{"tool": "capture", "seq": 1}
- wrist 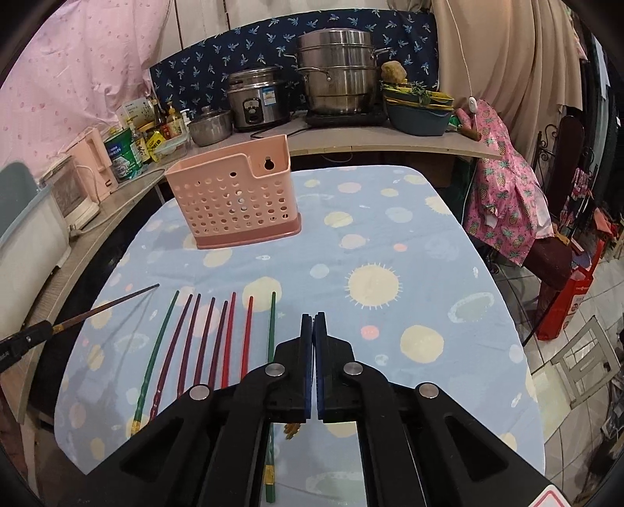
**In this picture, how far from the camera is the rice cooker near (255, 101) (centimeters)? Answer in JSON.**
{"answer_cm": 73.6}

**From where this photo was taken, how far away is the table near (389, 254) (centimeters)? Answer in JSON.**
{"answer_cm": 31.9}

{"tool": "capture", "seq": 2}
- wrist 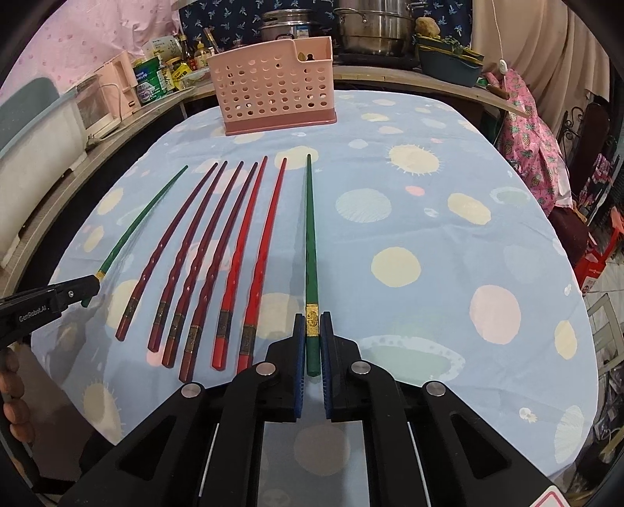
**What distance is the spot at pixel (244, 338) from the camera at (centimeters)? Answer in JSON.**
{"answer_cm": 14.1}

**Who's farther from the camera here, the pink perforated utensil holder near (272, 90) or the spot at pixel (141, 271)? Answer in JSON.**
{"answer": "pink perforated utensil holder near (272, 90)"}

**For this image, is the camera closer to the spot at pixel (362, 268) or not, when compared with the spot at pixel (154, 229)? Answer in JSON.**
{"answer": true}

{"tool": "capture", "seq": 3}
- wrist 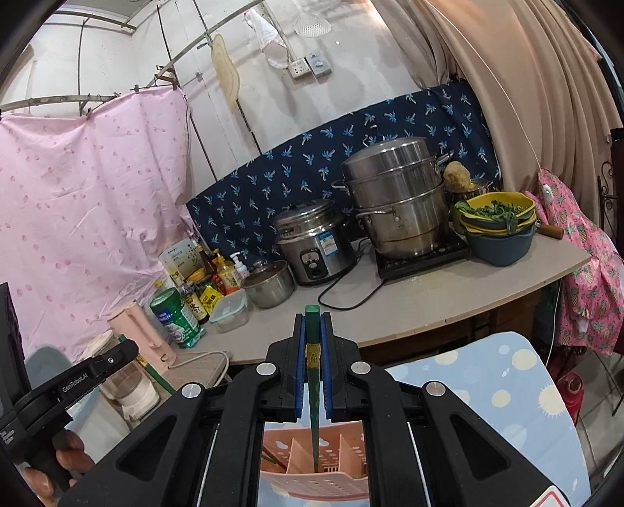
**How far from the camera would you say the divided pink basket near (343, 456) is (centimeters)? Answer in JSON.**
{"answer_cm": 21.2}

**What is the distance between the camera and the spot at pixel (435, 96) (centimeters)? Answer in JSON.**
{"answer_cm": 70.0}

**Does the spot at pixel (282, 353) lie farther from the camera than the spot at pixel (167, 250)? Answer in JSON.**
{"answer": false}

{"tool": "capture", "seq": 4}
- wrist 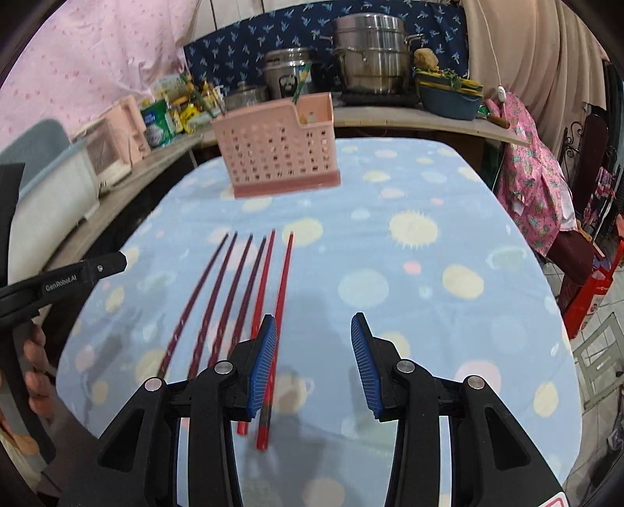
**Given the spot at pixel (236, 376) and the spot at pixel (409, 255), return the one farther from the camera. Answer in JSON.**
{"answer": "spot at pixel (409, 255)"}

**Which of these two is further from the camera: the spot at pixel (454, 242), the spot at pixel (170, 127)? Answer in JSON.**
{"answer": "spot at pixel (170, 127)"}

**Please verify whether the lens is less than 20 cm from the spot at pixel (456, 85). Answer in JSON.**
{"answer": false}

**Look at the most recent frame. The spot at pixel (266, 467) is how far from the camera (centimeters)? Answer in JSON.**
{"answer_cm": 12.7}

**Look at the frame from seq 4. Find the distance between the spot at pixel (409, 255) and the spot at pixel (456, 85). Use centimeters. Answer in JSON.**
{"answer_cm": 64.0}

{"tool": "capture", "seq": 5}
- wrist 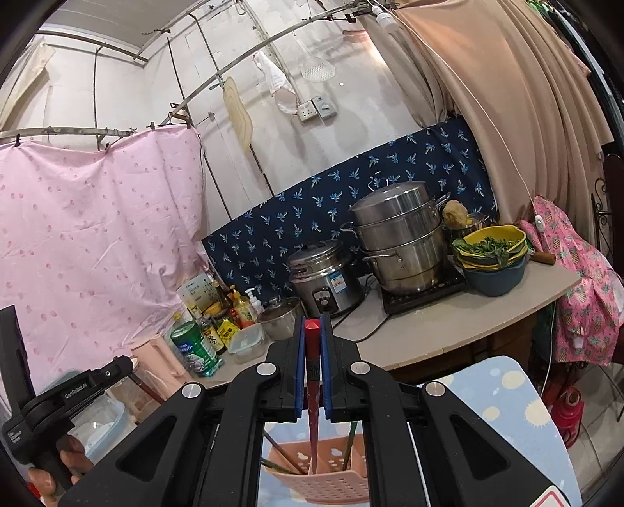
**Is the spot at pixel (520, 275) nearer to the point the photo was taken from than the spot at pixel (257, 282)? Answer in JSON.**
{"answer": true}

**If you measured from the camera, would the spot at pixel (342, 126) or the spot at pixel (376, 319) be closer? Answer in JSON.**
{"answer": "spot at pixel (376, 319)"}

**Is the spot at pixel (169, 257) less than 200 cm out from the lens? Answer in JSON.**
{"answer": true}

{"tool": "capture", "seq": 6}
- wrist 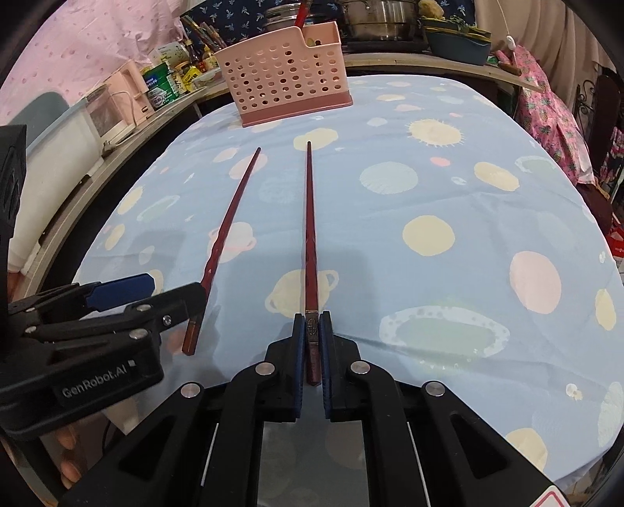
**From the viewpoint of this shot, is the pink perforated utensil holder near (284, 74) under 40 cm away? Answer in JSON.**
{"answer": true}

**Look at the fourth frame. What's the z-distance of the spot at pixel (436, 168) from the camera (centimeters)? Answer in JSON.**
{"answer_cm": 38.4}

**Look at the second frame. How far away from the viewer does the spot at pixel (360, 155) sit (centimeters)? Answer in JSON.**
{"answer_cm": 25.8}

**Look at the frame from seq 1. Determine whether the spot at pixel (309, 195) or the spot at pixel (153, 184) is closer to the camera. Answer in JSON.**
{"answer": "spot at pixel (309, 195)"}

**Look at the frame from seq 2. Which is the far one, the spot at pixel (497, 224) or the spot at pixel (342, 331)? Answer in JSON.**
{"answer": "spot at pixel (497, 224)"}

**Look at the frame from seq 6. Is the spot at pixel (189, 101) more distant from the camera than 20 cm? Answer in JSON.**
{"answer": true}

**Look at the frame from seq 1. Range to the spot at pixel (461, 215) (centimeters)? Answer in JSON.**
{"answer_cm": 79.9}

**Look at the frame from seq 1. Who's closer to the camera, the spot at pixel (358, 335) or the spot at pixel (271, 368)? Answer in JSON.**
{"answer": "spot at pixel (271, 368)"}

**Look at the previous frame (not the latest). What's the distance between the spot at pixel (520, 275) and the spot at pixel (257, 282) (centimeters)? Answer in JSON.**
{"answer_cm": 119.1}

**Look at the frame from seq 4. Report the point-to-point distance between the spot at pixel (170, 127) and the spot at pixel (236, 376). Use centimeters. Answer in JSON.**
{"answer_cm": 103.4}

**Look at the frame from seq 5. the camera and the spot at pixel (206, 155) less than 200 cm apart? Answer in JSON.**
{"answer": true}

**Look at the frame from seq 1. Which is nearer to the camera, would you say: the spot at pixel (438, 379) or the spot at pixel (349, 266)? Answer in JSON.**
{"answer": "spot at pixel (438, 379)"}

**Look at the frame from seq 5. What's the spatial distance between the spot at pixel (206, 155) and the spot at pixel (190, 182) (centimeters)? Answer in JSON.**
{"answer_cm": 20.0}

